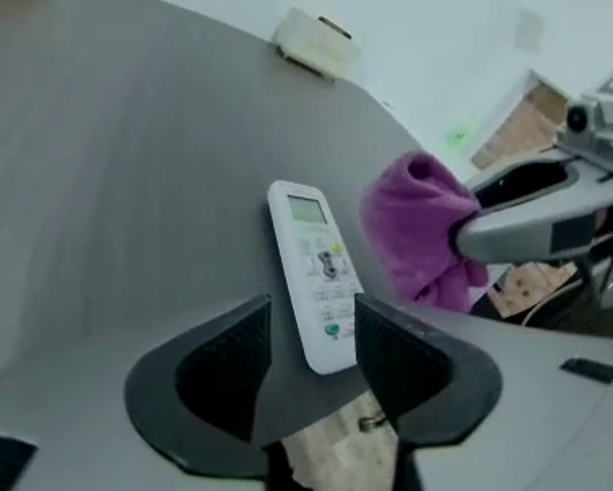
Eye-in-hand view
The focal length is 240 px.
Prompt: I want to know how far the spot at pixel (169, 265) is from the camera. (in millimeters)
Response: 122 millimeters.

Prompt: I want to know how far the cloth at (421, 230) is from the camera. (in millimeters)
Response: 127 millimeters.

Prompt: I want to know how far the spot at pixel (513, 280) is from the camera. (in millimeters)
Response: 1104 millimeters.

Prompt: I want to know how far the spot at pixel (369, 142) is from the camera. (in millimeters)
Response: 412 millimeters.

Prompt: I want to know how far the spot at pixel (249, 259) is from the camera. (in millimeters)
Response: 153 millimeters.

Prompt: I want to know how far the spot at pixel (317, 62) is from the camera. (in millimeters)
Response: 518 millimeters.

